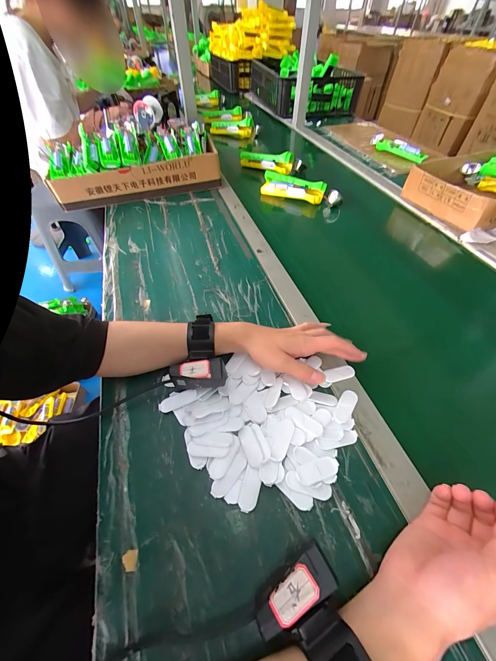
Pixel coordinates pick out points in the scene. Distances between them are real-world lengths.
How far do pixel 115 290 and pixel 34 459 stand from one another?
1.004ft

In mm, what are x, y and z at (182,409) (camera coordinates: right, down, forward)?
(-84, 101, 339)

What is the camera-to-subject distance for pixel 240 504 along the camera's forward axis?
273mm

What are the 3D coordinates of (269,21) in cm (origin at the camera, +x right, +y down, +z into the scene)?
(10.9, -158.8, 136.0)

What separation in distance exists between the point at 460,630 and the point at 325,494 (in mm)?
120

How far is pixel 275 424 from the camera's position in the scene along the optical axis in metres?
0.321

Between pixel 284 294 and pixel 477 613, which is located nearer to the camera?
pixel 477 613

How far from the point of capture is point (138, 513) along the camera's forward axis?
27.5 centimetres

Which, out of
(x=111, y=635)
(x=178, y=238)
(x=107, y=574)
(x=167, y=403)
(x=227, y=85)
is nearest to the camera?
(x=111, y=635)

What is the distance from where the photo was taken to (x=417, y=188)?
655mm

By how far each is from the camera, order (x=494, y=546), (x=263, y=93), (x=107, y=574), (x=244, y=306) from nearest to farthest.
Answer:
(x=494, y=546)
(x=107, y=574)
(x=244, y=306)
(x=263, y=93)

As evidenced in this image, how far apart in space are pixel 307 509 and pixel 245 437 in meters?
0.095

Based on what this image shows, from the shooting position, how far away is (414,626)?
183 millimetres

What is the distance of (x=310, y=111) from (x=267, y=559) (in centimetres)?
154.0

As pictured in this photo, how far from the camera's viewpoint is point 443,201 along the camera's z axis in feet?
1.988

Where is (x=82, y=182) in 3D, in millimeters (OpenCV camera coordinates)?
(-405, -361, 646)

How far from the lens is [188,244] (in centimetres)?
57.7

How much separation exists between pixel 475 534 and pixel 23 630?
0.512 meters

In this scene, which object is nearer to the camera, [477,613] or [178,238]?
[477,613]

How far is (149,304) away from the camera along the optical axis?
18.40 inches

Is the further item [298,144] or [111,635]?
[298,144]

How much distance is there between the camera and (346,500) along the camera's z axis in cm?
27.8

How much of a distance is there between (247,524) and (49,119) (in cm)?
133.8
